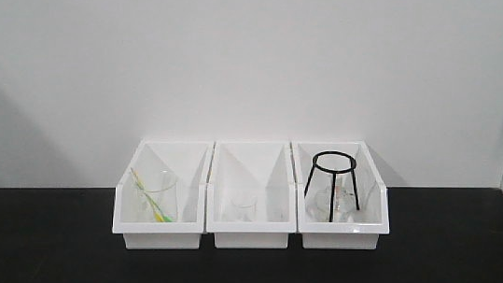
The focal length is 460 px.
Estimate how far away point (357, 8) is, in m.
0.858
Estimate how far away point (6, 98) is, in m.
0.928
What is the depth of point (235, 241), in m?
0.812
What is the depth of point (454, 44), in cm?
89.1
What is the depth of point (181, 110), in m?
0.940
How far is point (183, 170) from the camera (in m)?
0.980
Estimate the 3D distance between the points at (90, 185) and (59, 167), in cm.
7.7
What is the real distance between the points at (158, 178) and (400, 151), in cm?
52.0
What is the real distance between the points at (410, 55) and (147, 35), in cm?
51.1
